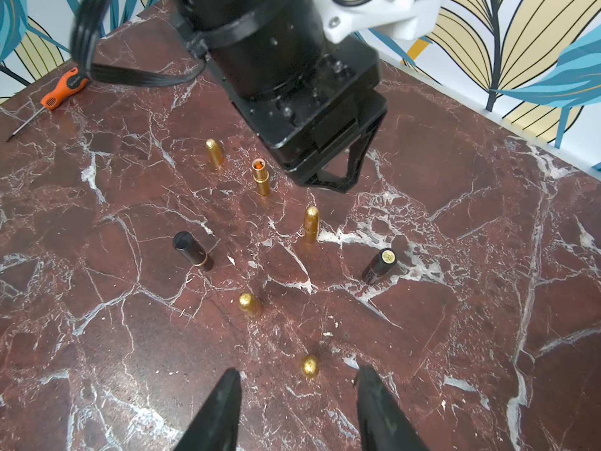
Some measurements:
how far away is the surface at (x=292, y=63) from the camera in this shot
135 mm

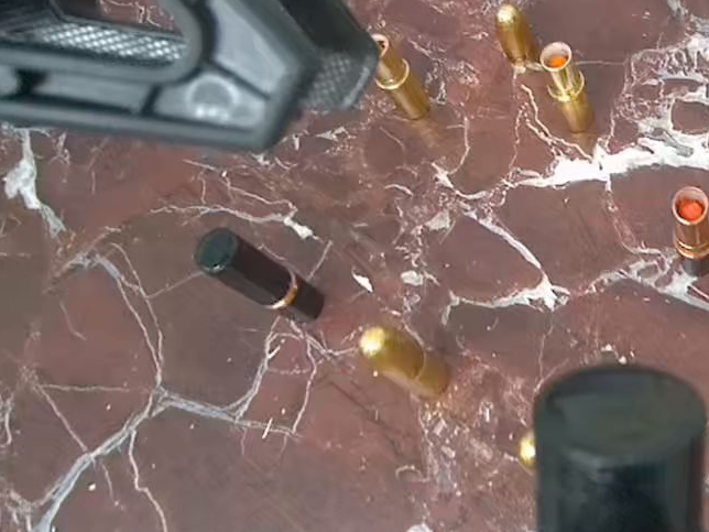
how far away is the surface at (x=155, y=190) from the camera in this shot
511 mm

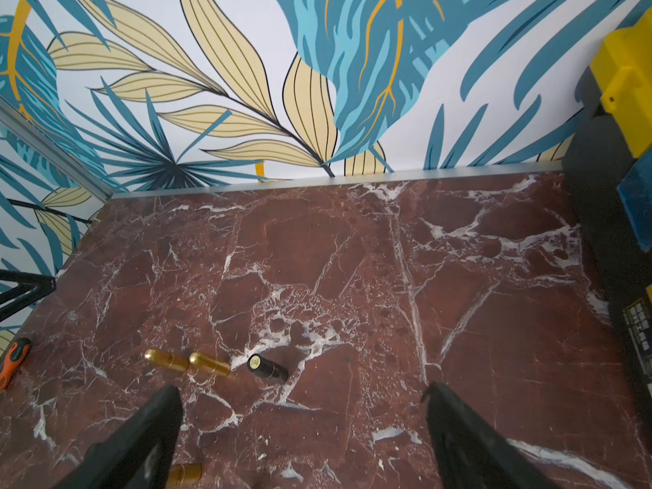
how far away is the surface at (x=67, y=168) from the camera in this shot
637 mm

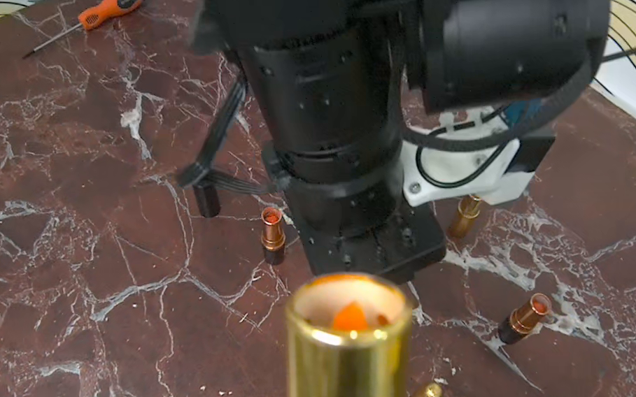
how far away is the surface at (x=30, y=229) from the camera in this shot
438 mm

